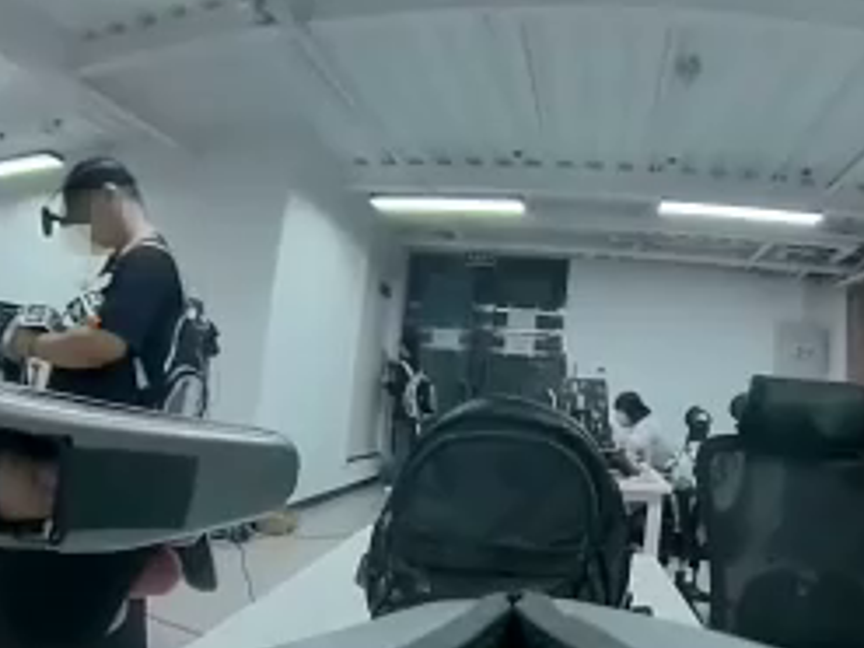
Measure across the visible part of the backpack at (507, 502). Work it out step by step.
Real size ≈ 27.1 cm
Endpoints: (383, 508), (620, 498)
Apparent size = √((620 − 383)² + (508 − 498)²) = 237 px
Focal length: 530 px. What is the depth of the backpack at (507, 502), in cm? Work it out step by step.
Depth = focal length × real size ÷ apparent size = 530 × 27.1 ÷ 237 = 60.6 cm
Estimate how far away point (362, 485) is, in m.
4.932
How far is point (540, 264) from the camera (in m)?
4.937
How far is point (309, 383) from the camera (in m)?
3.905
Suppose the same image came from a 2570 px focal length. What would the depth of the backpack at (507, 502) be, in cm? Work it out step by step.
Depth = focal length × real size ÷ apparent size = 2570 × 27.1 ÷ 237 = 293.9 cm
